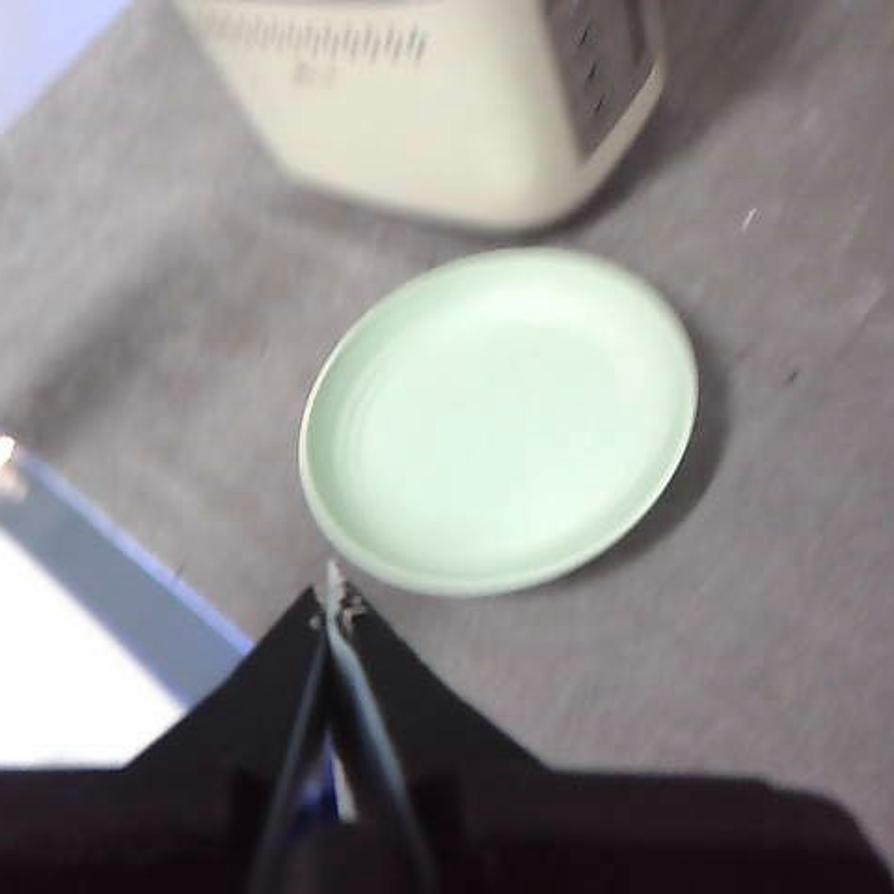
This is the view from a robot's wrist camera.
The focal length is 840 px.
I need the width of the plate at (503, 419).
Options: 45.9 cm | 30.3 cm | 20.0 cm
20.0 cm
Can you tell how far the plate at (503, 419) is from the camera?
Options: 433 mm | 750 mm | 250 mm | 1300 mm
433 mm
